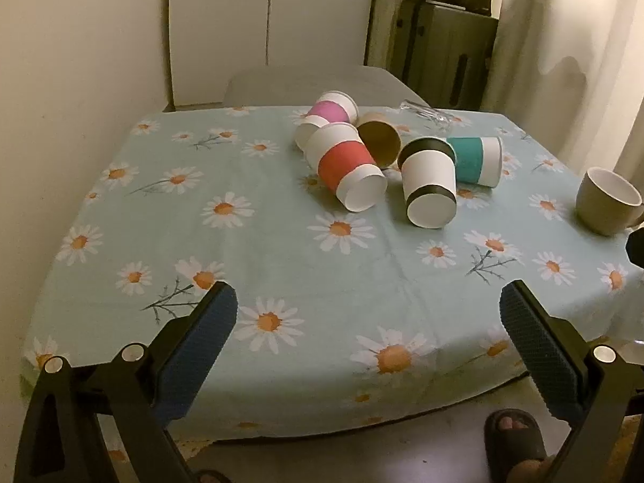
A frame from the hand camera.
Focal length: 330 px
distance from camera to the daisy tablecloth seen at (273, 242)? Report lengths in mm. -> It's roughly 316 millimetres from the lens.
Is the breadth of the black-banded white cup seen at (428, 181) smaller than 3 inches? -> Yes
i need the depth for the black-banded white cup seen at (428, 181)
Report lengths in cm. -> Estimated at 34.5 centimetres.
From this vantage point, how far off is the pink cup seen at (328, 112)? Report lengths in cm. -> It's 45.1 centimetres away.
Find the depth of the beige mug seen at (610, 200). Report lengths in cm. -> About 35.5 centimetres.
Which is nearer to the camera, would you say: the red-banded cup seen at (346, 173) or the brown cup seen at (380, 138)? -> The red-banded cup.
